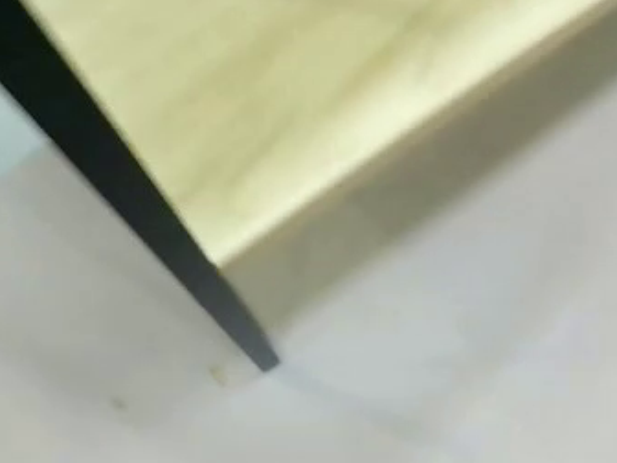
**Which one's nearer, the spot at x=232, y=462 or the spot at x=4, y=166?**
Looks like the spot at x=232, y=462.

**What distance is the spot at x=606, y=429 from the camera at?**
The spot at x=606, y=429 sits about 318 millimeters away.

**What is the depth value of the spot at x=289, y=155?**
It's about 200 millimeters away.

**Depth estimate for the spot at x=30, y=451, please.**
I'd estimate 336 millimeters.

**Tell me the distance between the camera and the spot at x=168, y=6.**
I'd estimate 223 millimeters.

